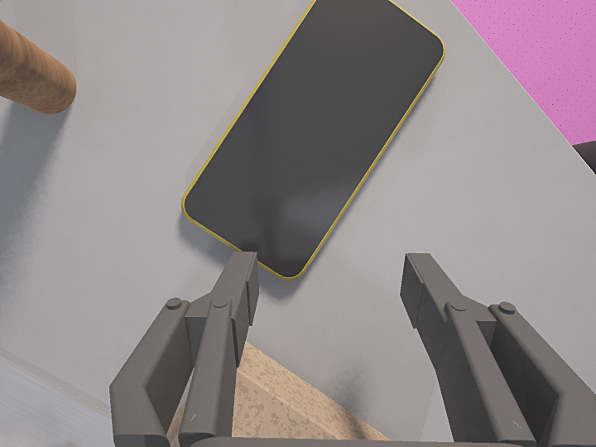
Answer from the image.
Need the farther of the surface at x=564, y=60 and the phone near x=313, y=131 from the camera.
The surface at x=564, y=60 is further.
Who's farther from the camera here, the surface at x=556, y=8 or the surface at x=168, y=199?
The farther one is the surface at x=556, y=8.
Tell me the distance from the viewpoint to the surface at x=326, y=30. Measure in metres.
About 0.173 meters.
How far is the surface at x=355, y=280 from where the picture was taken, in metres?
Estimated at 0.188 meters.
What distance is the surface at x=350, y=144 from the camera at, in metres?
About 0.177 meters.
Looking at this photo, what's the depth of the surface at x=91, y=365, in metres?
0.178 meters from the camera.
Taking depth into account, what's the distance between the phone near x=313, y=131 and the surface at x=168, y=199, in metres?
They're about 0.082 meters apart.
